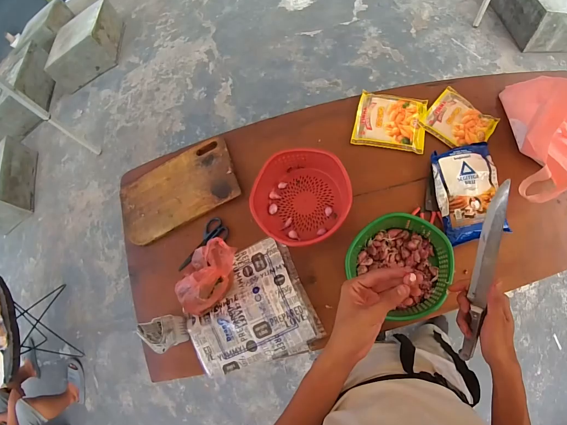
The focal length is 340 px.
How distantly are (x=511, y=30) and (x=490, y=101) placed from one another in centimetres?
147.7

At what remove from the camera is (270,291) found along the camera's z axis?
2.476 ft

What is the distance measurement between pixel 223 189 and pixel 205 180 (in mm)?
61

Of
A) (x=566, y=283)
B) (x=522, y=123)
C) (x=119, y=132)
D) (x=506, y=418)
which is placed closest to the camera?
(x=506, y=418)

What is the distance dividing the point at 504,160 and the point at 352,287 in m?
0.62

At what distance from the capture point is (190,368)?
0.84m

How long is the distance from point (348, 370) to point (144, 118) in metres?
2.02

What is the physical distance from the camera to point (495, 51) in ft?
5.27

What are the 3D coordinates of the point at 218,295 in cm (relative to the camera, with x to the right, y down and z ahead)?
(-15.0, 17.7, 72.8)

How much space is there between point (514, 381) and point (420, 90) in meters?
0.76

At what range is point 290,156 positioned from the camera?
32.36 inches

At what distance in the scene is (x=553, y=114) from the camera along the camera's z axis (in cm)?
55.0

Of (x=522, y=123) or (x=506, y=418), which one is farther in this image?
(x=522, y=123)

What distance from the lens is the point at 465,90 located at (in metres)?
0.80

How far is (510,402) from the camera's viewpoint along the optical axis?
1.031 feet

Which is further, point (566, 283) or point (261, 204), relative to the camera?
point (566, 283)

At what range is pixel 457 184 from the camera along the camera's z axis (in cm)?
69.7

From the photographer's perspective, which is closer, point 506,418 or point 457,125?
point 506,418

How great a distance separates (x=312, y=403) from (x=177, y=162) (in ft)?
2.39

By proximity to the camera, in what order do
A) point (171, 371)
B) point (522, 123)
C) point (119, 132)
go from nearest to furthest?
1. point (522, 123)
2. point (171, 371)
3. point (119, 132)

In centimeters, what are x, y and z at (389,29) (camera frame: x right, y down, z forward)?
(55.5, -112.3, 175.3)

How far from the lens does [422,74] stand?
64.75 inches

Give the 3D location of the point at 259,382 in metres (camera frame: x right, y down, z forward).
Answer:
(-0.146, 0.771, 1.425)
